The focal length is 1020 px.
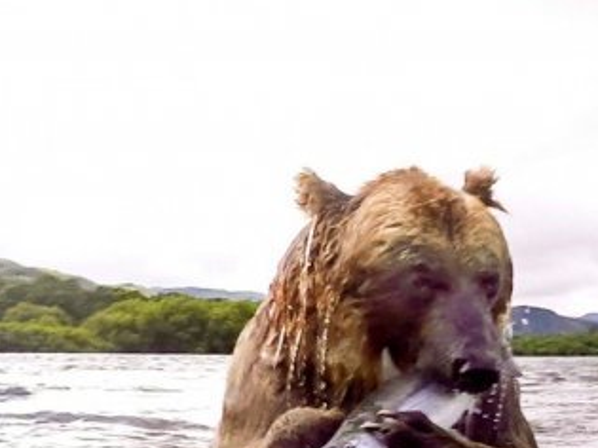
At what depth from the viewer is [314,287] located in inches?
342

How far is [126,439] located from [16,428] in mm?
2531

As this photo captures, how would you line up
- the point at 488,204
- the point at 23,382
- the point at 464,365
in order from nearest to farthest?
the point at 464,365 < the point at 488,204 < the point at 23,382

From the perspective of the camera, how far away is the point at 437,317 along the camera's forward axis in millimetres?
7648

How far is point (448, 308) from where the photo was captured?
7.64 metres

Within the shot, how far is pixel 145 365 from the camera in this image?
49830 millimetres

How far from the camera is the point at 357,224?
842 centimetres

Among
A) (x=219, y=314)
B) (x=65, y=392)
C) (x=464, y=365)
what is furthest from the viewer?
(x=219, y=314)

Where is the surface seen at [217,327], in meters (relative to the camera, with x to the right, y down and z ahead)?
(-5.45, 7.22, 72.43)

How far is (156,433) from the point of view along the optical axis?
14.4m

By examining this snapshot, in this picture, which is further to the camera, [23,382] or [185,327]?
[185,327]

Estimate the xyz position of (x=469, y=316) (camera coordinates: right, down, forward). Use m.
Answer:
(1.27, 0.69, 7.49)

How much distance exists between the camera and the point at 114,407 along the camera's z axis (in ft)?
66.3

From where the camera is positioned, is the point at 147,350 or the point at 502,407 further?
the point at 147,350

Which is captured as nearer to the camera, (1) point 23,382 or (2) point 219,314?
(1) point 23,382

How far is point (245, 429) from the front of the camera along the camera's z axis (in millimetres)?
9284

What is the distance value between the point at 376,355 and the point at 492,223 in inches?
57.8

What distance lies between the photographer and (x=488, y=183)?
8786mm

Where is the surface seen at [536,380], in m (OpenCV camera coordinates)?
(7.86, 5.24, 33.04)

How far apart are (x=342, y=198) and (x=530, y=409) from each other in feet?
36.4

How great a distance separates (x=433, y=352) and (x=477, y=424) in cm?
78

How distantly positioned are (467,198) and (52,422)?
1002 centimetres

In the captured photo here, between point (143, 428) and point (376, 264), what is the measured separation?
832 cm
